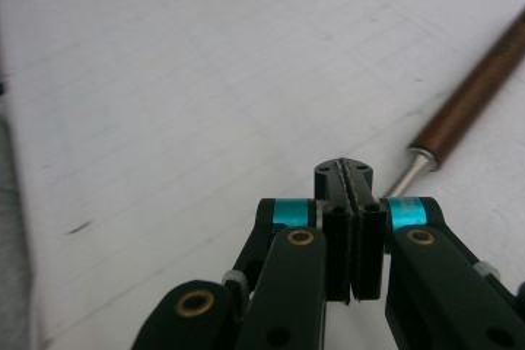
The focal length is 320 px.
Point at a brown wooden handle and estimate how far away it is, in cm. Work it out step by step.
Location: (442, 134)
Edge pixels: (475, 69), (497, 88)
Size in the image = √((497 − 475)² + (88 − 69)²) = 29 px
Actual size ≈ 1.4 cm
Depth = focal length × actual size ÷ size in the image = 320 × 1.4 ÷ 29 = 15.4 cm
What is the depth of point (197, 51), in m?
0.209
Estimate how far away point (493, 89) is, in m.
0.156
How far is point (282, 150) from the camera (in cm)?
15.9
